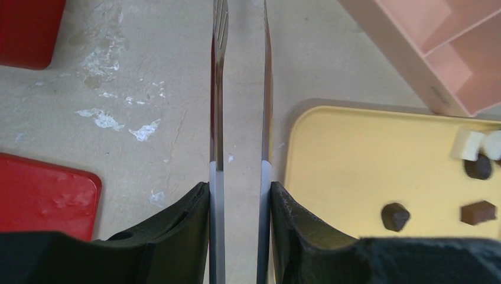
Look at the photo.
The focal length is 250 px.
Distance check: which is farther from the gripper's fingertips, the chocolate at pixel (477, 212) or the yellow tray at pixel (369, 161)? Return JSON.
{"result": "chocolate"}

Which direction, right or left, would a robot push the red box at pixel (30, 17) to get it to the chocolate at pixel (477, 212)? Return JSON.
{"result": "right"}

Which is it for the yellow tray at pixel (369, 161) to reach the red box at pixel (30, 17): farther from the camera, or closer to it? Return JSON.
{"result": "closer"}

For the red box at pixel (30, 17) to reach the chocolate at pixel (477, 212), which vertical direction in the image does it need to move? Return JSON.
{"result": "down"}

